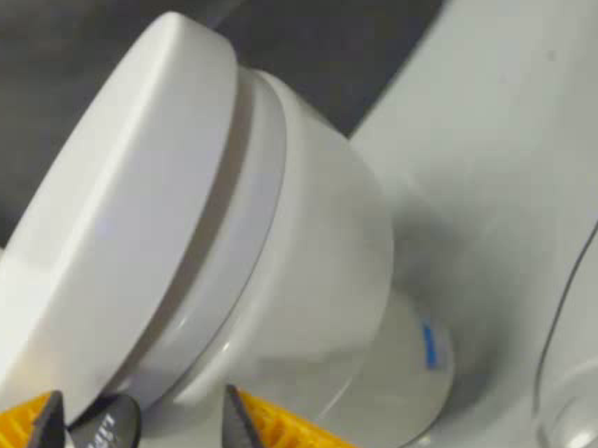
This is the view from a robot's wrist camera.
the spot at (99, 311) camera distance	156mm.
the spot at (98, 16) camera distance	545mm.
the spot at (495, 212) camera distance	554mm.
the spot at (431, 103) camera distance	725mm.
